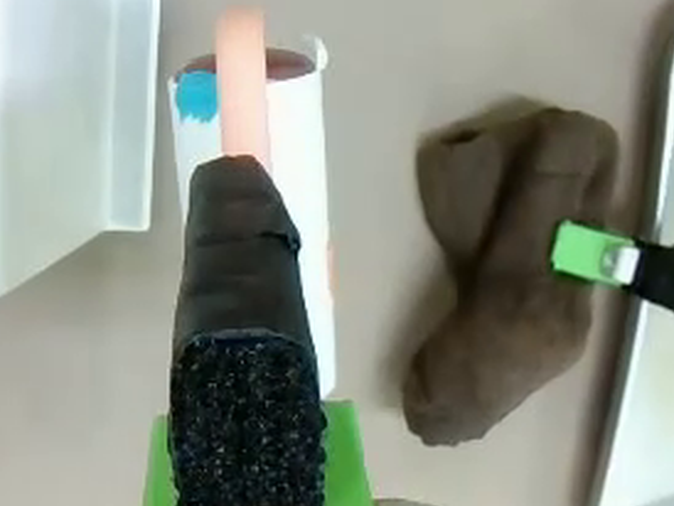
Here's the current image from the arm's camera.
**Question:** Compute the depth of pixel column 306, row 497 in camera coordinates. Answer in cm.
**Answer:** Around 11.4 centimetres

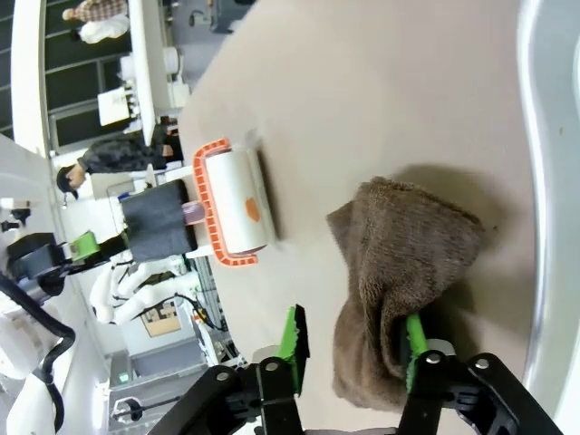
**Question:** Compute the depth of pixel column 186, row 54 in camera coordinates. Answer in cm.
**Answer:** Around 335.5 centimetres

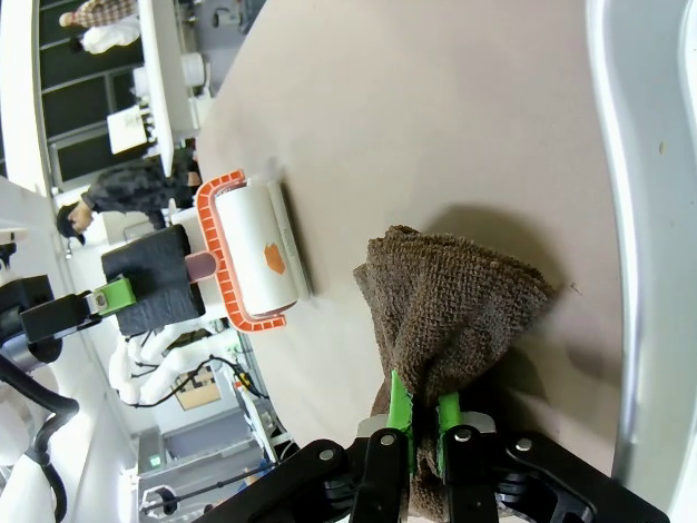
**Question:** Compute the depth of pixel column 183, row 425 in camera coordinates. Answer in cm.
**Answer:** Around 514.9 centimetres

